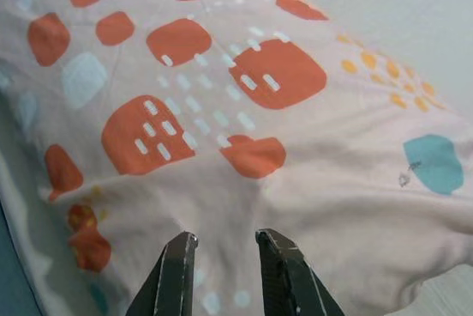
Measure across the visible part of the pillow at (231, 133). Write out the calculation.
True size ≈ 30.0 cm
Endpoints: (69, 245), (362, 44)
Apparent size = √((362 - 69)² + (245 - 44)²) = 355 px
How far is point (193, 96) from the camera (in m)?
0.277
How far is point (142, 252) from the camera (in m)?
0.245
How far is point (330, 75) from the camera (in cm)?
28.0
